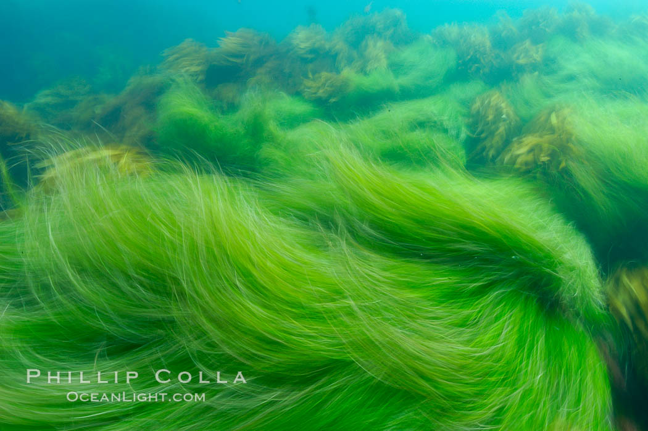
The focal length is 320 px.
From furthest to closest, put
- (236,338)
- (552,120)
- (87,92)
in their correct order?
(87,92) → (552,120) → (236,338)

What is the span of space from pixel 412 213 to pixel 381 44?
68.9 inches

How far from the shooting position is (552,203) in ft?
3.67

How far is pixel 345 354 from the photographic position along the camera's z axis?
26.4 inches

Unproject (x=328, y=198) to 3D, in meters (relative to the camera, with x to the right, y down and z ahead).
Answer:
(0.01, -0.05, 0.99)

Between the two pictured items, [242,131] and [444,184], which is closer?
[444,184]

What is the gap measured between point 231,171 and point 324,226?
1.75ft

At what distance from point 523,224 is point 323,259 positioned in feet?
1.89

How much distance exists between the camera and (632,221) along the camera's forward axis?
105cm

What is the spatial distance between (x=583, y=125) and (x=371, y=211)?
92 centimetres

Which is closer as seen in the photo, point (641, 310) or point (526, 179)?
point (641, 310)

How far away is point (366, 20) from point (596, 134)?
1959 mm

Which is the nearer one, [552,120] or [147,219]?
[147,219]

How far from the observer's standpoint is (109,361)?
0.70 m

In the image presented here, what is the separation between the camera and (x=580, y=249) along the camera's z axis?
3.17 feet

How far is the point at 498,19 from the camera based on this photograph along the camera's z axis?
8.46 feet

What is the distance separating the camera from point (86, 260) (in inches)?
30.2

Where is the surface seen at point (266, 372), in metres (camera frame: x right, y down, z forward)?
(-0.11, 0.31, 0.64)

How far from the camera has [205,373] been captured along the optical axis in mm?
647

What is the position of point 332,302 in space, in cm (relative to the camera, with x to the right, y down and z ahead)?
(2, 20, 72)

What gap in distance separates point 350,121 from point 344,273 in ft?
3.37

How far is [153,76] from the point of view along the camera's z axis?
2053mm

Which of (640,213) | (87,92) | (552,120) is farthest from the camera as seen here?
(87,92)
